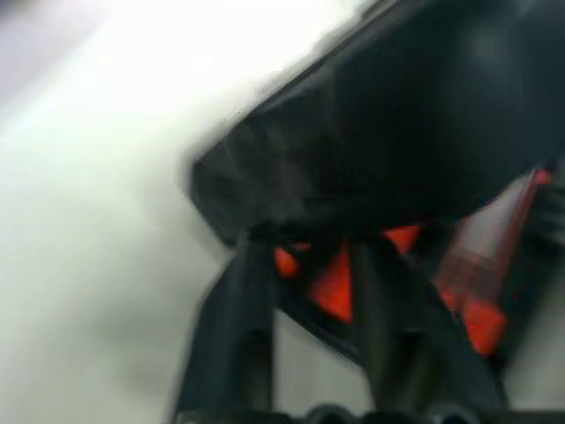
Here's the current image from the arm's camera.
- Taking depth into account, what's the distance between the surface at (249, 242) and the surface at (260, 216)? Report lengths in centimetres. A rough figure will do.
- Just about 1 cm.
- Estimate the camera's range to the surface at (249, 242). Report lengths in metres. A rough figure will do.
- Estimated at 0.09 m.
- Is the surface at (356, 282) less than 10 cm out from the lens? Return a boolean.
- true
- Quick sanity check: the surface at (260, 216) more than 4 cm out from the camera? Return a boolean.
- true
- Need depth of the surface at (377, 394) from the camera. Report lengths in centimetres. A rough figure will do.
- Around 7 cm.
